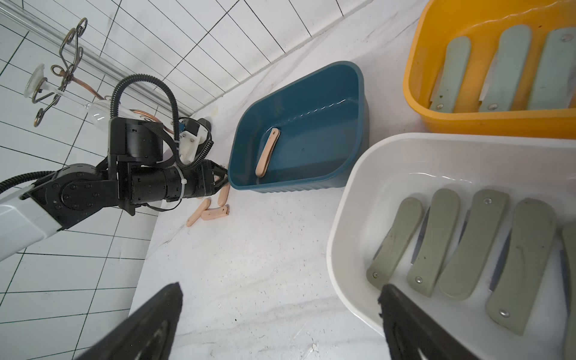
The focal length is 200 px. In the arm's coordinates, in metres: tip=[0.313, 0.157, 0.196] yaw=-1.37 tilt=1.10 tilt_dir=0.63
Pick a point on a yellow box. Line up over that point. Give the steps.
Yellow box: at (451, 19)
Going straight down, the gripper lands at: (383, 295)
Error right in the image ≈ 0.140 m
Error up in the image ≈ 0.261 m
Image right, in the arm's axes = (cos(yaw), sin(yaw)) = (cos(-1.37), sin(-1.37)) = (0.199, -0.980)
Image up, in the arm's axes = (-sin(yaw), cos(yaw)) = (0.980, 0.199)
Move = error right * image right + error up * image up = 0.140 * (0.199, -0.980) + 0.261 * (0.980, 0.199) = (0.284, -0.085) m
New position = tip + move = (0.313, 0.157) + (0.284, -0.085) = (0.597, 0.072) m
Distance to move = sqrt(0.284^2 + (-0.085)^2) = 0.296 m
Lined up before moving (within 0.02 m)? 0.296 >= 0.02, so no
